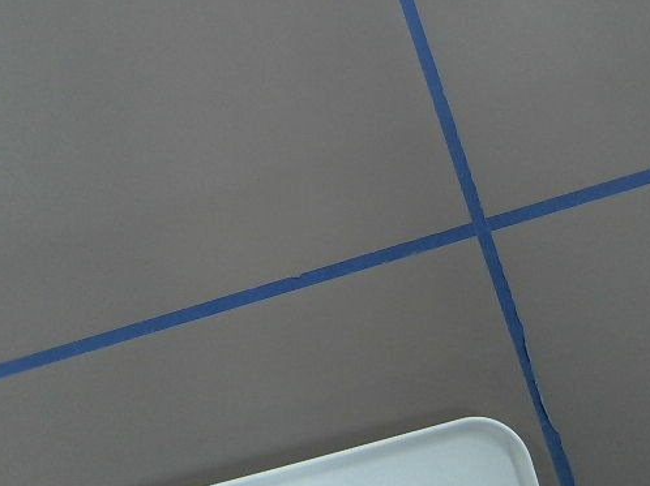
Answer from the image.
what is distance of the point at (252, 441) to the camera
Close to 41.9 cm.
For this image, determine the depth of the point at (445, 258).
42.0 cm from the camera.
Work out how far the point at (93, 430) is from the point at (571, 201).
36.8 cm
